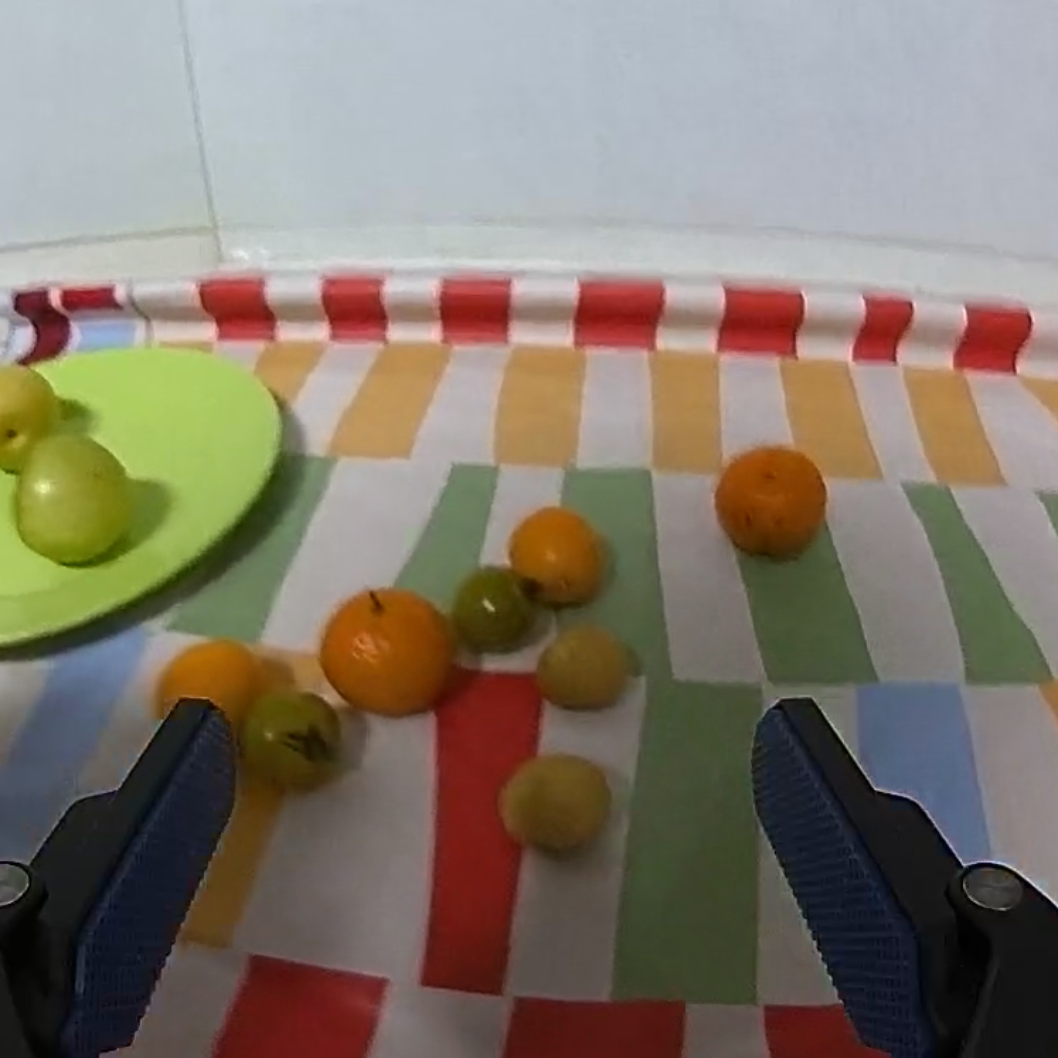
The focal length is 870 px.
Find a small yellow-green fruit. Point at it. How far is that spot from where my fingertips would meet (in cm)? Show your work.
Where the fingertips would meet: pixel (501, 710), depth ≈ 12.9 cm
Small yellow-green fruit: pixel (554, 802), depth ≈ 21.4 cm
Forward = object depth − fingertip depth = 21.4 − 12.9 = 8.5 cm
Right of the fingertips ≈ 1.4 cm
Down from the fingertips ≈ 4.9 cm
Total distance = √(forward² + right² + down²) = √(8.5² + 1.4² + 4.9²) = 9.9 cm
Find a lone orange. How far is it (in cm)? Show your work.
Pixel: (769, 499)
Edge pixels: (771, 446), (771, 558)
Size in the image = 558 − 446 = 112 px
Real size ≈ 4.1 cm
Distance from the camera = focal length × real size / size in the image = 870 × 4.1 / 112 = 31.8 cm
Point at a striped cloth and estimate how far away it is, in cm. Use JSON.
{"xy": [623, 1054], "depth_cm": 17.1}
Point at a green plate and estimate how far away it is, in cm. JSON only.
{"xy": [186, 472], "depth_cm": 36.5}
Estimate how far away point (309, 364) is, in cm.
45.4
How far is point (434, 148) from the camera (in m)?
0.43
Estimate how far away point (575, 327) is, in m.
0.45
